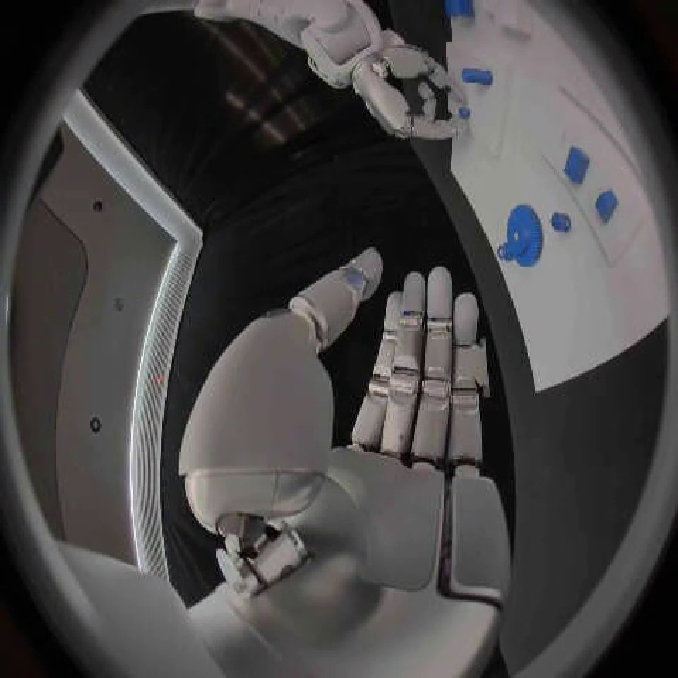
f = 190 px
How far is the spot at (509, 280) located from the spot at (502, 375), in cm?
Around 15.6cm, point to point.
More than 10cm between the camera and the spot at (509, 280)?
yes
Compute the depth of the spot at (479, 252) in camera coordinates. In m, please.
0.308m or so.
